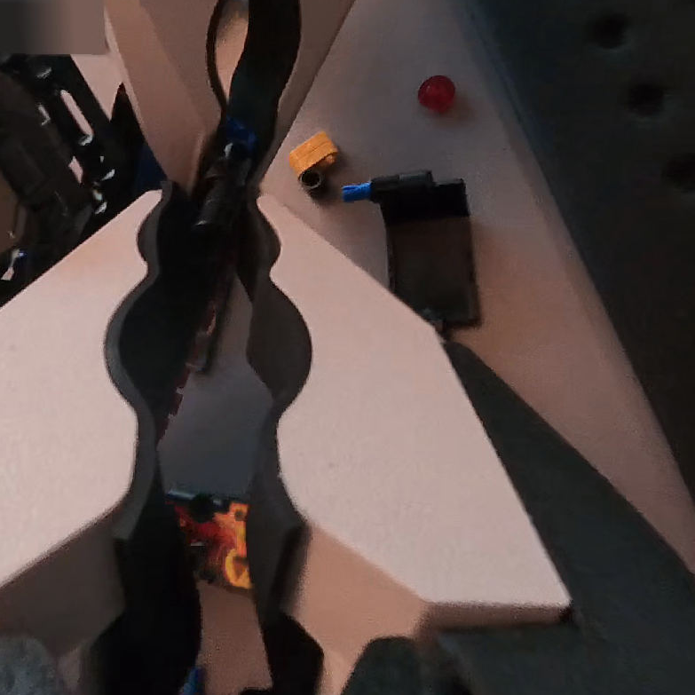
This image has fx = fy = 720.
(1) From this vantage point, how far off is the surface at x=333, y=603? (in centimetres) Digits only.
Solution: 7.3
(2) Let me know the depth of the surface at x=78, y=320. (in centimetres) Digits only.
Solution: 9.2
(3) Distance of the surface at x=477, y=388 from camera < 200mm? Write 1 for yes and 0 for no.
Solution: 1
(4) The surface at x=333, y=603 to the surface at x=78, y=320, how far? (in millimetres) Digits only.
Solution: 49
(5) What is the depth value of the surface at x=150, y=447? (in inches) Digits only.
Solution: 3.0
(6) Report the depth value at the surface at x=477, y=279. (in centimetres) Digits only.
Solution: 21.1
